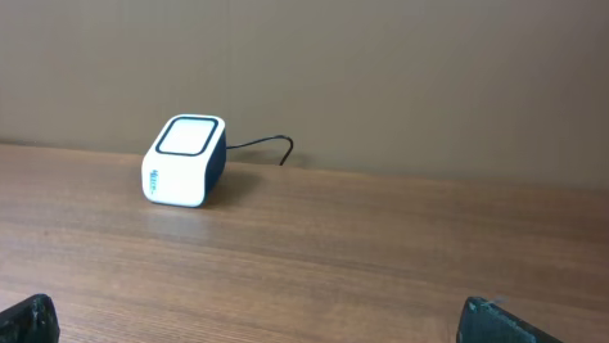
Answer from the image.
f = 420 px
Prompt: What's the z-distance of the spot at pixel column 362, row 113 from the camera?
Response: 24.5 in

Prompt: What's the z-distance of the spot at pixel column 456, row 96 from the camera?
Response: 23.4 in

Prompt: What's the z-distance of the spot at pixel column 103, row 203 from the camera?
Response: 21.0 in

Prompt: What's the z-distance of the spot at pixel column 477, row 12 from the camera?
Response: 21.6 in

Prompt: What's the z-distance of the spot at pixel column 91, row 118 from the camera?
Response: 27.2 in

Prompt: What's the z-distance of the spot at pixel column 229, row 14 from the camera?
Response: 23.2 in

